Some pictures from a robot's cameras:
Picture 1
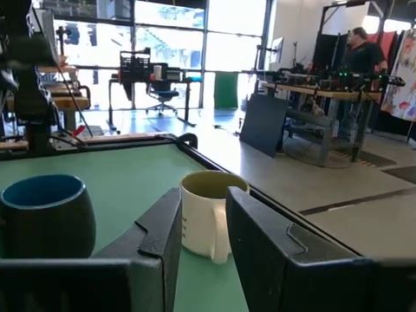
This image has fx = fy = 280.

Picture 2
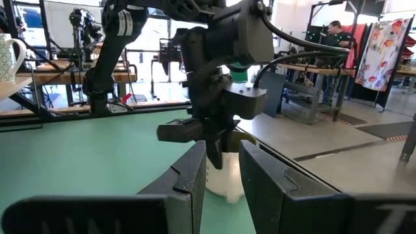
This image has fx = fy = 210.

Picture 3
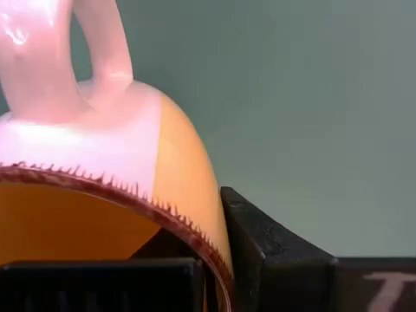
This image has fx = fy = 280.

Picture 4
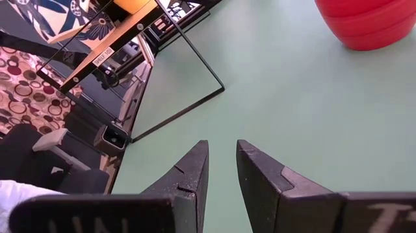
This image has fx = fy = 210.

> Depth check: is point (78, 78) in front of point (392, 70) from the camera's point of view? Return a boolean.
False
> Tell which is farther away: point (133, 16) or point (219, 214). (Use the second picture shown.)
Point (133, 16)
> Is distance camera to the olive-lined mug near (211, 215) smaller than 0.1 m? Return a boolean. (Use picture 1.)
False
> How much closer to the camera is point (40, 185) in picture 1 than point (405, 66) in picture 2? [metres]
3.24 m
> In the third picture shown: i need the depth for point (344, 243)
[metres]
0.19 m
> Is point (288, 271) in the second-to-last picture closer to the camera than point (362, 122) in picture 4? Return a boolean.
True
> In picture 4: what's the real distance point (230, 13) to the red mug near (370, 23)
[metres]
0.40 m
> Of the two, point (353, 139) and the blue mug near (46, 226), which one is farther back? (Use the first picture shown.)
Point (353, 139)
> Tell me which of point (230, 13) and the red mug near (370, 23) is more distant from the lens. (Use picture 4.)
Point (230, 13)
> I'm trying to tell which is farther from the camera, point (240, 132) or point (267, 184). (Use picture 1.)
Point (240, 132)
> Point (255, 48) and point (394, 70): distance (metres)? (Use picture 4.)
0.20 m
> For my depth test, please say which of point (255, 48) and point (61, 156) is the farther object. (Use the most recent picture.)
Point (61, 156)
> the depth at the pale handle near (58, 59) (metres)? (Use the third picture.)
0.05 m
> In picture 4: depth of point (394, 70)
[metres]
0.18 m
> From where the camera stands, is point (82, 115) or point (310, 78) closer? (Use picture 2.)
Point (82, 115)
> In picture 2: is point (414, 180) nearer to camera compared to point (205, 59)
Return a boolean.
False
